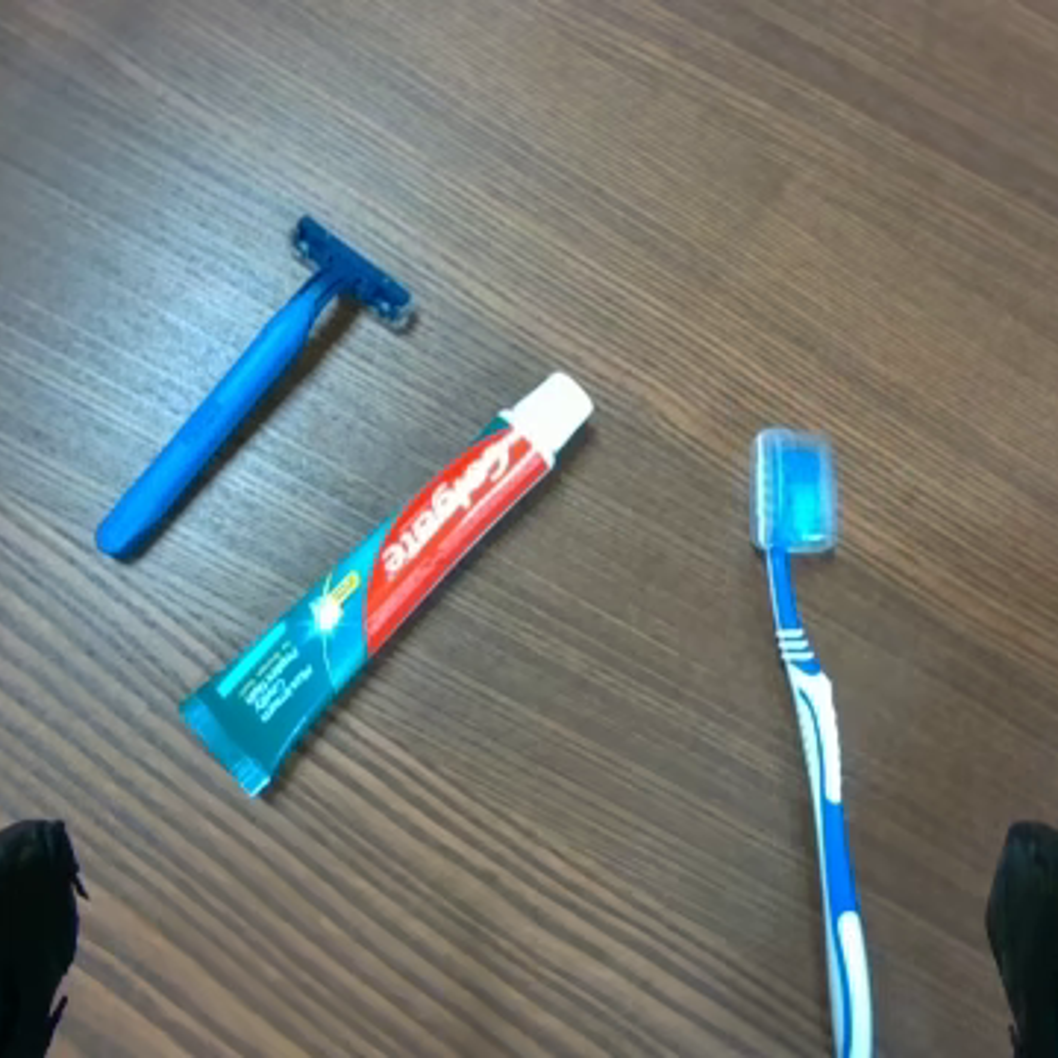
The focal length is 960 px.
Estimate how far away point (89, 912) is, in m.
0.260
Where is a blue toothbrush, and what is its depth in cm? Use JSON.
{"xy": [794, 495], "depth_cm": 28.4}
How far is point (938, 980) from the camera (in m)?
0.278
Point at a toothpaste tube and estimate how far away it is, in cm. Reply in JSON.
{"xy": [254, 709], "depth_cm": 26.1}
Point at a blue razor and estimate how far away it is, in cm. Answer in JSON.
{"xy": [345, 277], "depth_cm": 28.1}
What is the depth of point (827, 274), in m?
0.308
